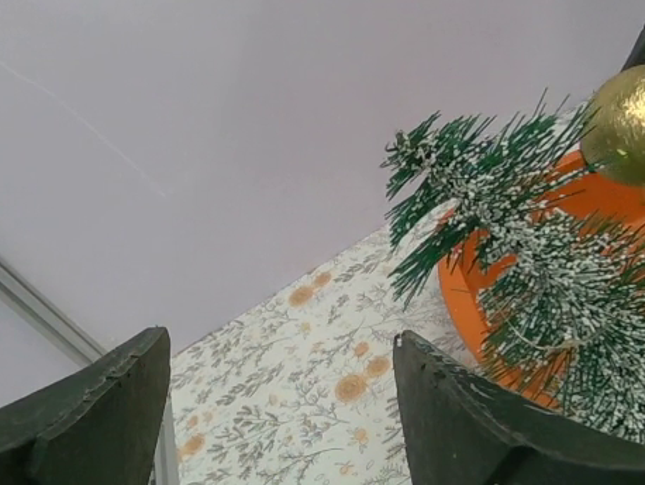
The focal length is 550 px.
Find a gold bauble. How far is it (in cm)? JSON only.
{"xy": [620, 143], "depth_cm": 16.4}
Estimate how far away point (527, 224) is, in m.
0.152
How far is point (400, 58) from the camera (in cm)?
70.5
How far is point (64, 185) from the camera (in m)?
0.681
